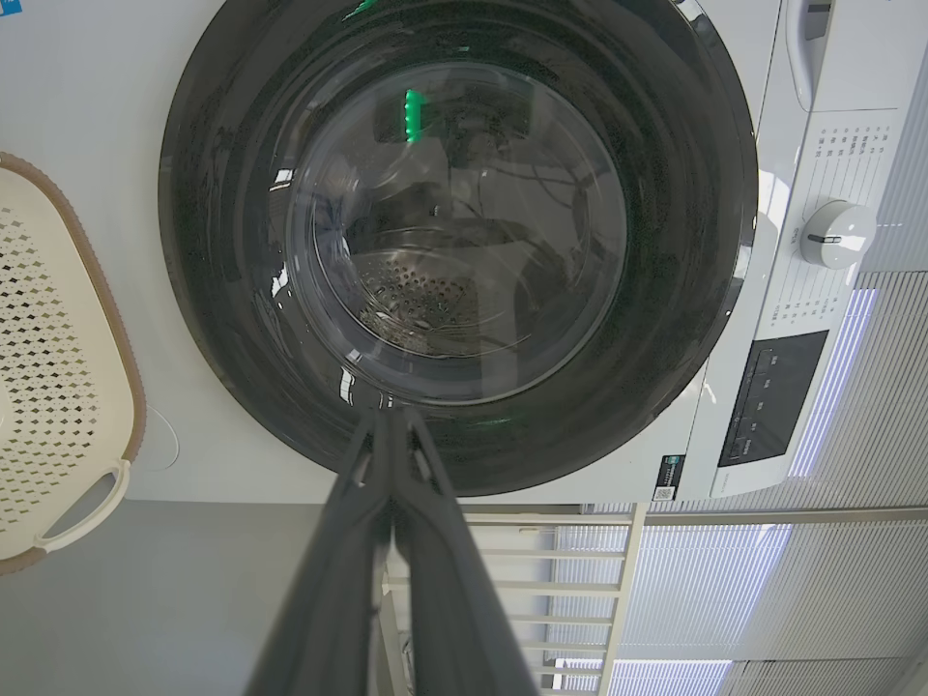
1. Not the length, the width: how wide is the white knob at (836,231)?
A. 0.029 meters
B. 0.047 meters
B.
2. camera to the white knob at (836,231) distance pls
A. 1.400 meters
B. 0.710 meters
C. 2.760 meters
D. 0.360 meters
D.
